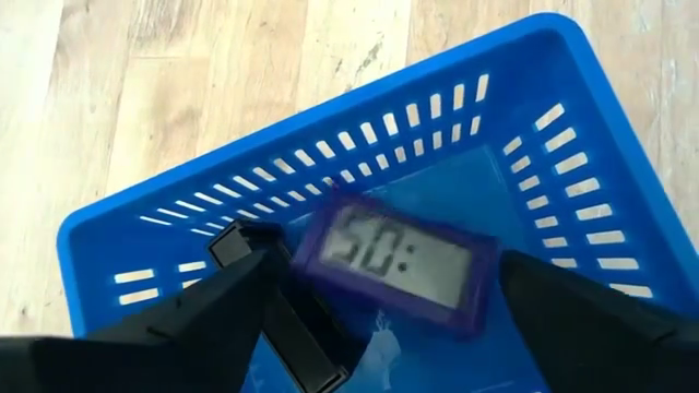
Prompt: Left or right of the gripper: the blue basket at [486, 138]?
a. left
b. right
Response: b. right

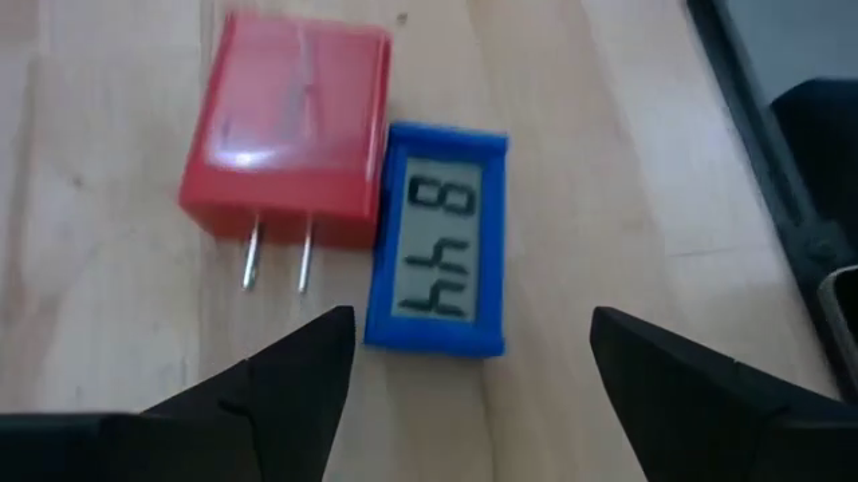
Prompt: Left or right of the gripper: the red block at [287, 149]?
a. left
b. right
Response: a. left

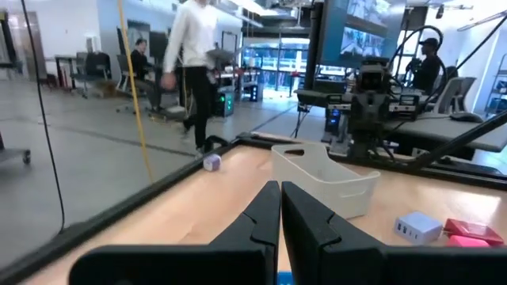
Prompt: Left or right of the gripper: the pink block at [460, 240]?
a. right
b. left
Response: a. right

